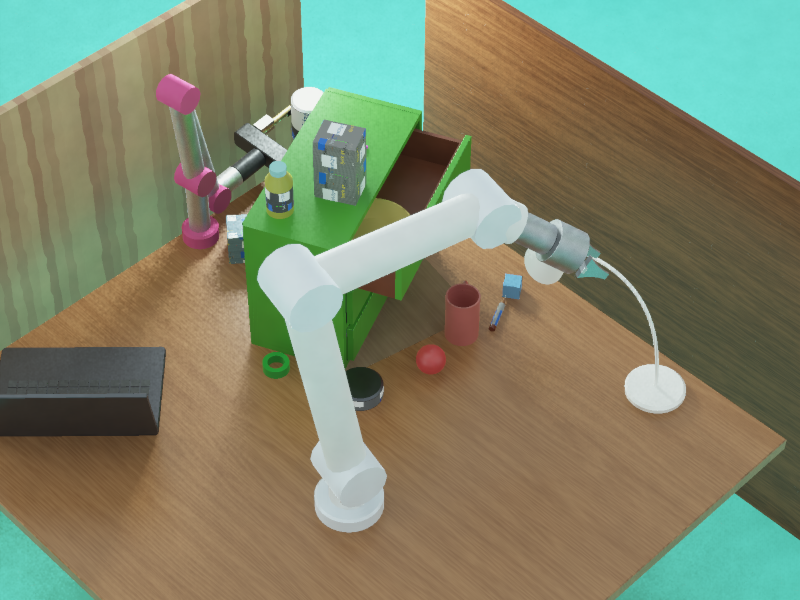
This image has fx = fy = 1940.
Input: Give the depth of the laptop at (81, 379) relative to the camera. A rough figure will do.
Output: The laptop at (81, 379) sits about 3.6 m away.
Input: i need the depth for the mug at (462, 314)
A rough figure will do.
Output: It's about 3.6 m away.
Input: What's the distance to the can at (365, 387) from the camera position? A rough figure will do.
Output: I'd estimate 3.6 m.
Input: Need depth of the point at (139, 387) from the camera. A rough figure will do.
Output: The camera is 3.6 m from the point at (139, 387).
